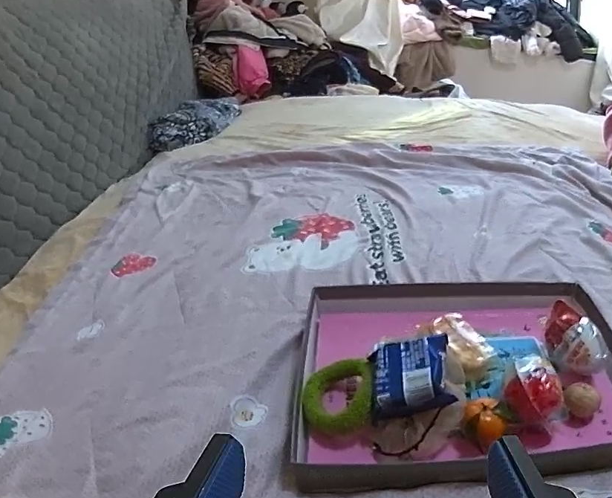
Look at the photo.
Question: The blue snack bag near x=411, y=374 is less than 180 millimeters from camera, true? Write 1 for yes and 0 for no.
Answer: 0

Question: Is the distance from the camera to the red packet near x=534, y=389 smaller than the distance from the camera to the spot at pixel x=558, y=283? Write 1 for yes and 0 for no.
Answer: 1

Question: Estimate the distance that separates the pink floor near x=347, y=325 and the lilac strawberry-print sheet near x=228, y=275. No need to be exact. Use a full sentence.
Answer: distance from the pink floor near x=347, y=325 to the lilac strawberry-print sheet near x=228, y=275 is roughly 179 millimeters

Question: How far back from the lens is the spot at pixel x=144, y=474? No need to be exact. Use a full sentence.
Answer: The scene depth at the spot at pixel x=144, y=474 is 313 millimeters.

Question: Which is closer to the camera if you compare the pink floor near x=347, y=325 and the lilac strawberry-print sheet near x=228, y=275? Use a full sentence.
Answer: Between the pink floor near x=347, y=325 and the lilac strawberry-print sheet near x=228, y=275, the one more in the foreground is the pink floor.

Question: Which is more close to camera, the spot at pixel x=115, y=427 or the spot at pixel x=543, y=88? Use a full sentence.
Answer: Comparing the spot at pixel x=115, y=427 with the spot at pixel x=543, y=88, the nearer to the camera is the spot at pixel x=115, y=427.

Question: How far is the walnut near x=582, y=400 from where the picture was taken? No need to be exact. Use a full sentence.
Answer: From the viewpoint of this photo, the walnut near x=582, y=400 is 309 millimeters away.

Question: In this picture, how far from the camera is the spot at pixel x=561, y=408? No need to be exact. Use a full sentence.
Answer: The range from the camera to the spot at pixel x=561, y=408 is 331 millimeters.

